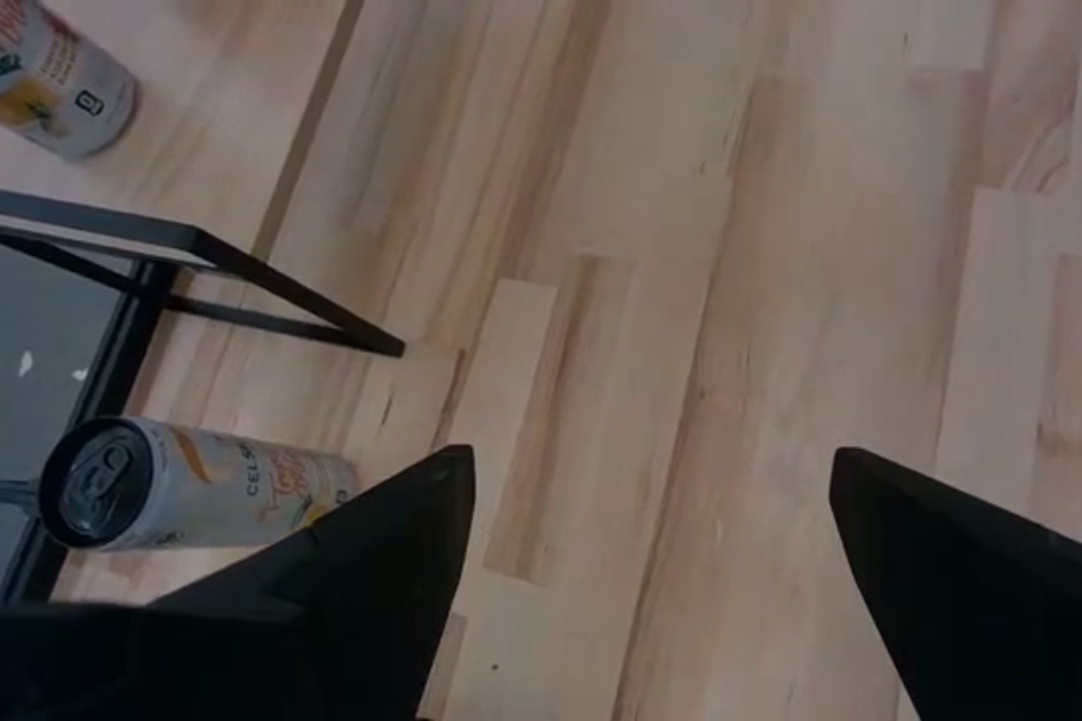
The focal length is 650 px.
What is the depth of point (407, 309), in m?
0.432
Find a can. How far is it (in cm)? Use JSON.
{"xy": [151, 483], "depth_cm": 26.3}
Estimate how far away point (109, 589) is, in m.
0.427
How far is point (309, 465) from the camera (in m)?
0.364
